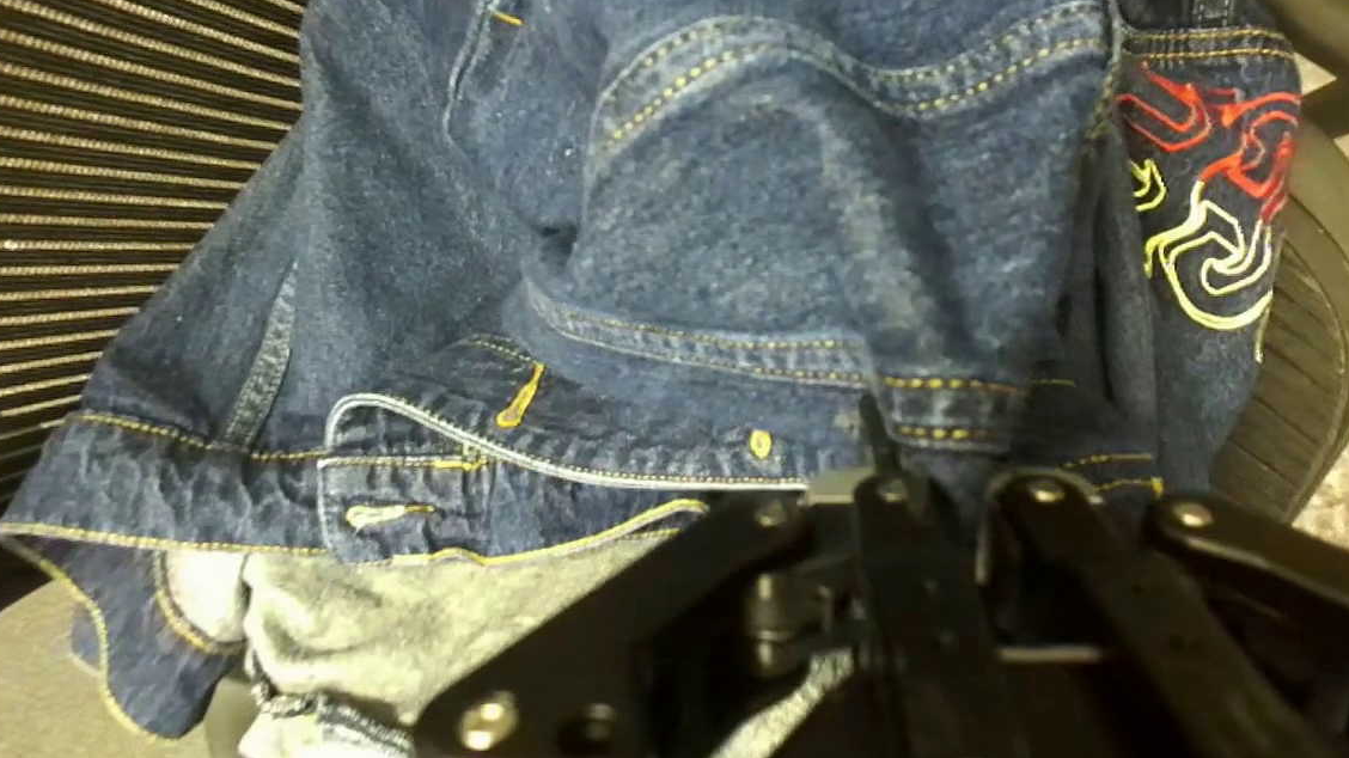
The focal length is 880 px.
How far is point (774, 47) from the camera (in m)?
0.166
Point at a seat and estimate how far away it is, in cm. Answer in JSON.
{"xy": [145, 0], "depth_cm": 27.5}
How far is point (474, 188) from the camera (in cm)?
33.1
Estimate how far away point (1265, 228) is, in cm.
29.3
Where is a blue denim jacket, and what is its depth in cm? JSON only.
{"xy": [1006, 206], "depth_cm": 16.0}
